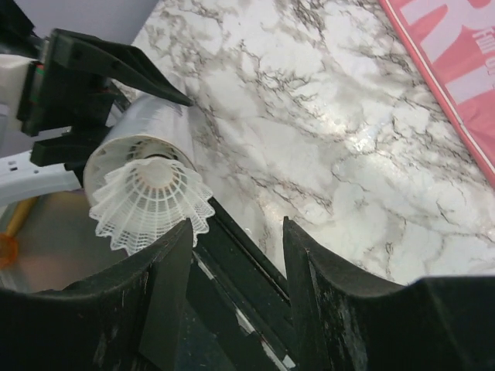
How far do I shift left or right to line up with the shuttlecock at x=145, y=196?
left: 2.2 inches

Is the pink bag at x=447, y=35 positioned less than 9 inches from the arm's fingertips?
no

Along the direction of approach, how far does the shuttlecock at x=145, y=196 lie ahead of the tips?
1.3 inches

